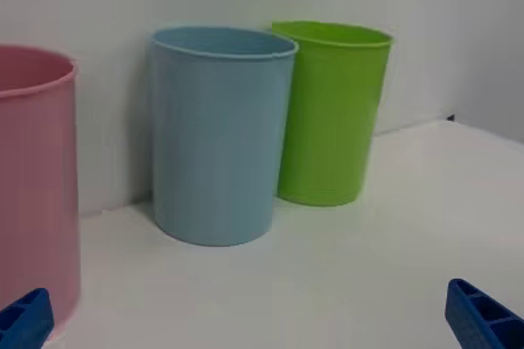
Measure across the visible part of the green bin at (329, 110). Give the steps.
Real span ≈ 25.8 cm
Edges: (332, 23), (332, 206)
Span in the image = 206 − 23 = 183 px
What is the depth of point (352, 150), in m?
0.682
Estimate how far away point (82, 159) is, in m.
0.602
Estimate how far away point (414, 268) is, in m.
0.582
